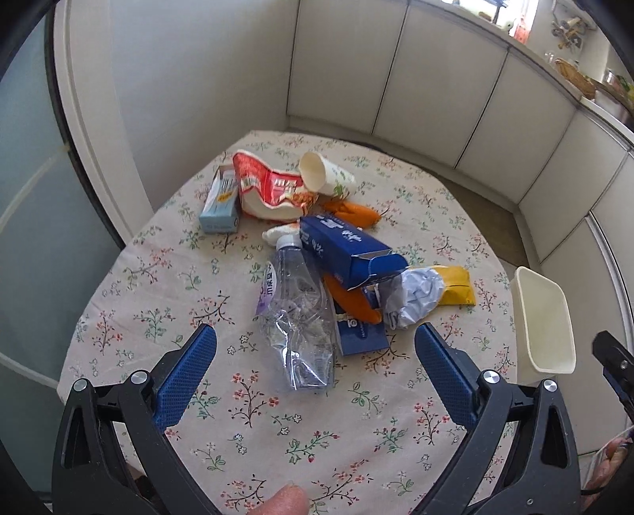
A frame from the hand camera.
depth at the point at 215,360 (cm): 23
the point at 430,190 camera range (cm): 45
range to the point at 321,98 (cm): 88
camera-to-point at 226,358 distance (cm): 23
